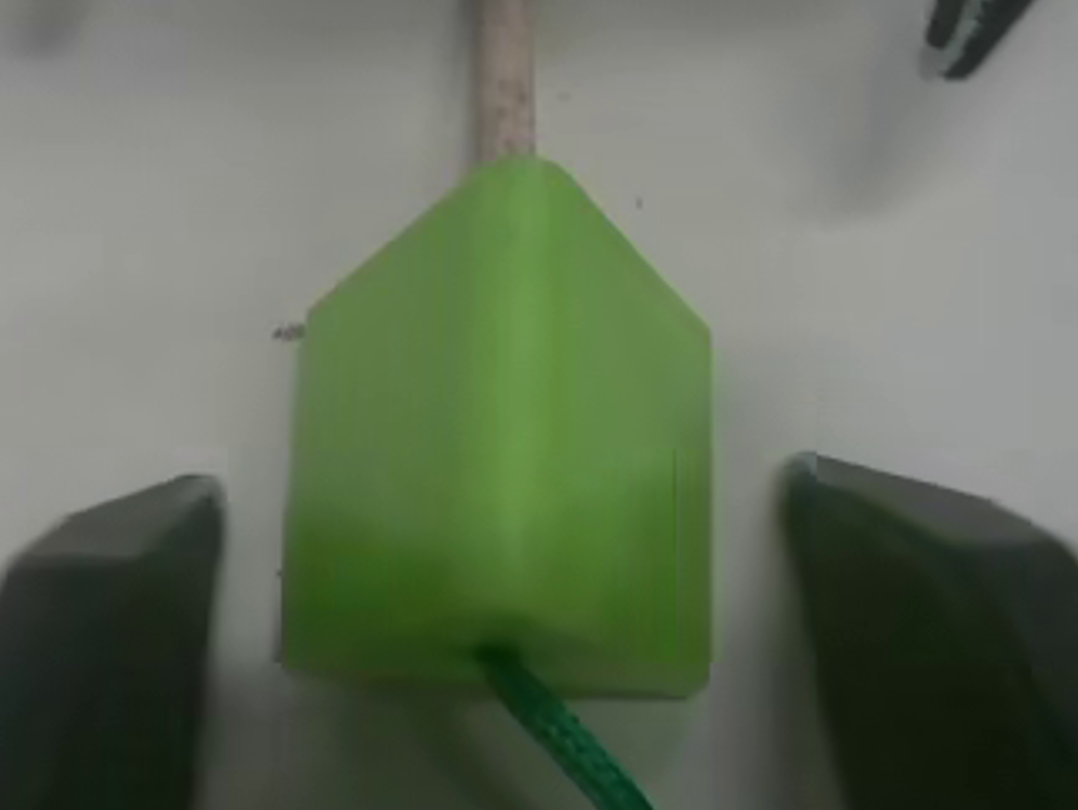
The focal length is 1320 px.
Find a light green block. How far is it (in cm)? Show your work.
Pixel: (503, 376)
Endpoints: (495, 640), (510, 162)
Apparent size = √((510 − 495)² + (640 − 162)²) = 478 px
Physical size ≈ 2.9 cm
Distance from the camera = focal length × physical size ÷ apparent size = 1320 × 2.9 ÷ 478 = 8.0 cm
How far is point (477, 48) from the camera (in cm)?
11.5
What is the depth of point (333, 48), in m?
0.12
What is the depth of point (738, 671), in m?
0.10
